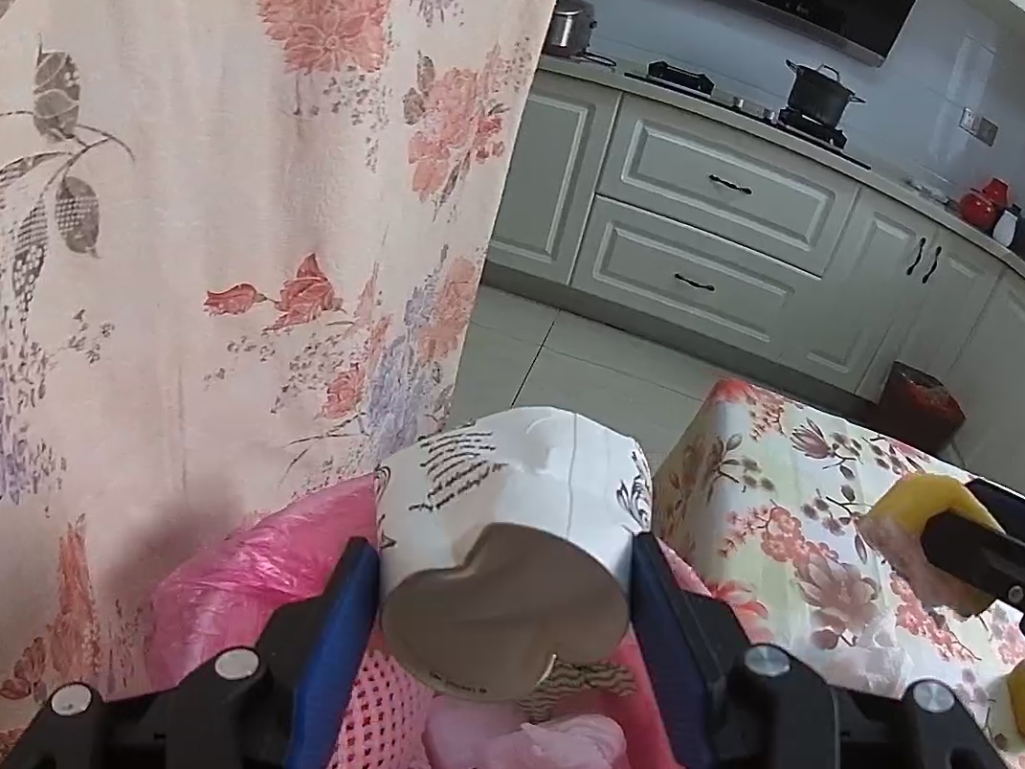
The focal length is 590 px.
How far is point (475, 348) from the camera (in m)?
1.66
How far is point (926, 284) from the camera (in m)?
1.46
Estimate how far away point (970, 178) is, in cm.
162.5
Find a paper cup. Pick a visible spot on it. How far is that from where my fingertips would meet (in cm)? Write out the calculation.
Where the fingertips would meet: pixel (500, 560), depth ≈ 13.1 cm
Paper cup: pixel (507, 520), depth ≈ 10.6 cm
Forward = object depth - fingertip depth = 10.6 - 13.1 = -2.5 cm
Right of the fingertips ≈ 0.1 cm
Down from the fingertips ≈ -1.4 cm
Straight-line distance = √(forward² + right² + down²) = √((-2.5)² + 0.1² + (-1.4)²) = 2.9 cm
